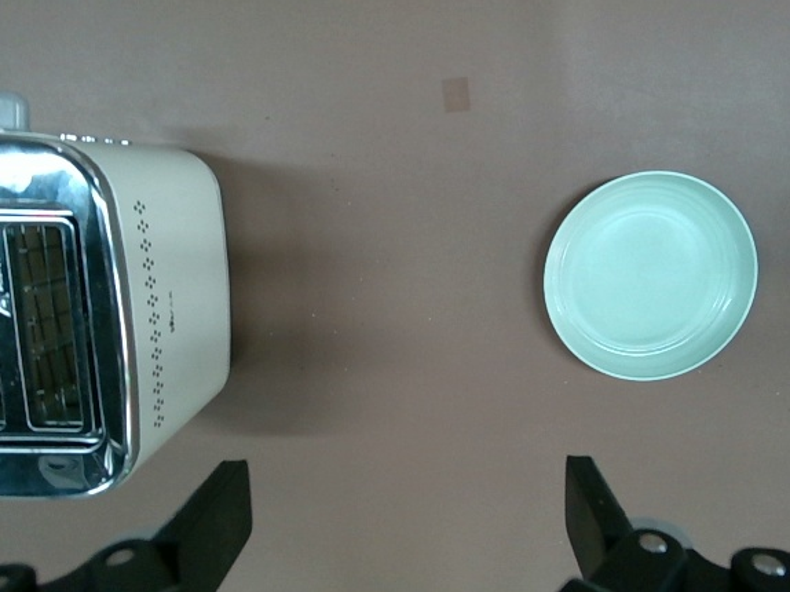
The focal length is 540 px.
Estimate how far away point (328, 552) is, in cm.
57.2
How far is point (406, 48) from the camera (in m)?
0.48
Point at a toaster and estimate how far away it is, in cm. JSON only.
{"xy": [114, 277], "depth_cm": 33.8}
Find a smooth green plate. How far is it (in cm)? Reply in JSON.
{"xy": [653, 263], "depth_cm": 50.6}
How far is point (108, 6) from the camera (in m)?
0.48
